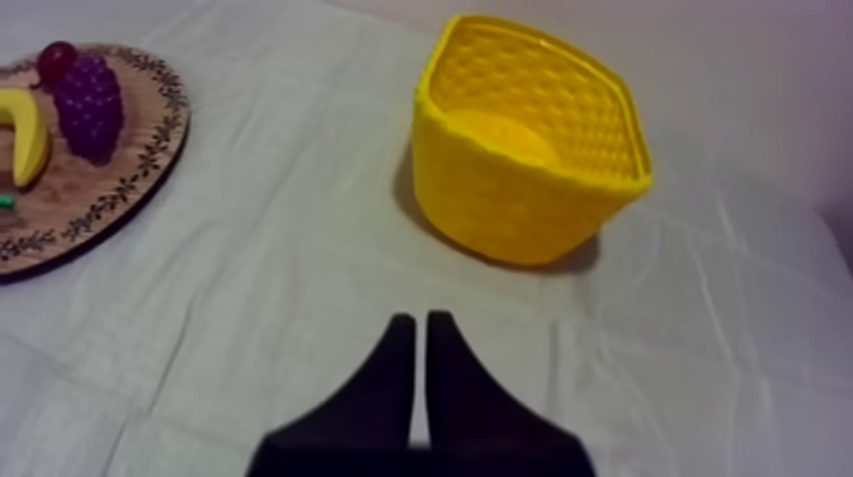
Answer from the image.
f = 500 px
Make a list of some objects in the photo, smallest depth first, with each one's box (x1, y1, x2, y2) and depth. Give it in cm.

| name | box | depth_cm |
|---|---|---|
| round wooden tray | [0, 44, 189, 279] | 29.4 |
| yellow banana | [0, 89, 48, 188] | 29.5 |
| purple grape bunch | [51, 55, 124, 162] | 31.2 |
| red cherry | [33, 42, 79, 88] | 34.1 |
| yellow basket | [413, 15, 651, 265] | 48.7 |

